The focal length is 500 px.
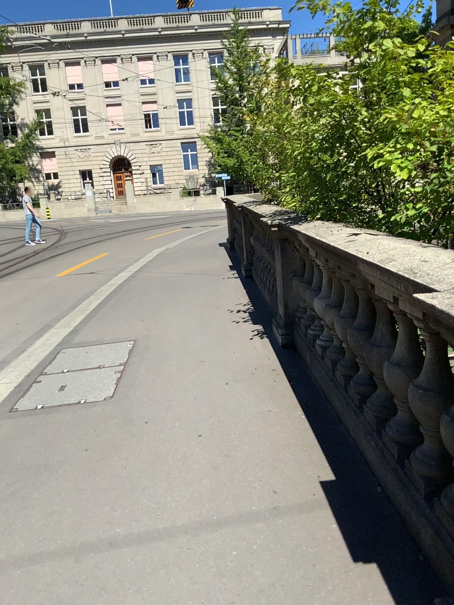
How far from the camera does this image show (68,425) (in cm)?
316

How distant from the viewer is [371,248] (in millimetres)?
2117

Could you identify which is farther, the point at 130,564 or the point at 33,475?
the point at 33,475

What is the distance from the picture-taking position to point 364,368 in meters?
2.49

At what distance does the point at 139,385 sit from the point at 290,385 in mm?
1107

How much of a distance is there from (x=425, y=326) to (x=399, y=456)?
0.73m

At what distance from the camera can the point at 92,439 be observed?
294 cm

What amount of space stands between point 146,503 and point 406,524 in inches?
43.9

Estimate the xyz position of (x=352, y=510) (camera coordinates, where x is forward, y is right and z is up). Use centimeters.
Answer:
(211, 52, -88)

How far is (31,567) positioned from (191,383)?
1807 millimetres

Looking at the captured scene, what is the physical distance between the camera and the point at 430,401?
180cm

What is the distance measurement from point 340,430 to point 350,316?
2.06 feet

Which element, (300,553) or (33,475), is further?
(33,475)

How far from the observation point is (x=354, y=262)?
88.6 inches

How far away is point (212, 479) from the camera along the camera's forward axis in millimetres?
2424

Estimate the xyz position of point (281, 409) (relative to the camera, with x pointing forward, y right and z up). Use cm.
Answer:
(312, 33, -67)

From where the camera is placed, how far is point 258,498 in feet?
7.39

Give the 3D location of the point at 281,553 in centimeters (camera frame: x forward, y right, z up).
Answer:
(191, 20, -95)

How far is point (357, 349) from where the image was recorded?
8.27 ft

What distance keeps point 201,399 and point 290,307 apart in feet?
3.92
